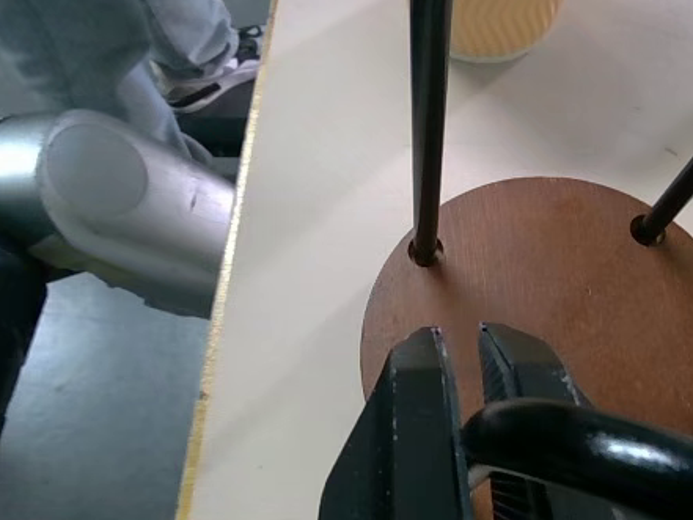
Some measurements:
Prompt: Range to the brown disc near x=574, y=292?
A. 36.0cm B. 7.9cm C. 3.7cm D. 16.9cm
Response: D.

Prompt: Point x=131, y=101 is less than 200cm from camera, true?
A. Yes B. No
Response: A.

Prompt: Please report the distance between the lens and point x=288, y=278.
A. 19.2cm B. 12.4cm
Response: A.

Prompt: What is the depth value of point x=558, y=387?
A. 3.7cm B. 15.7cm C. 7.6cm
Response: C.

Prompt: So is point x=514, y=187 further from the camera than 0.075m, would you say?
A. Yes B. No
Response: A.

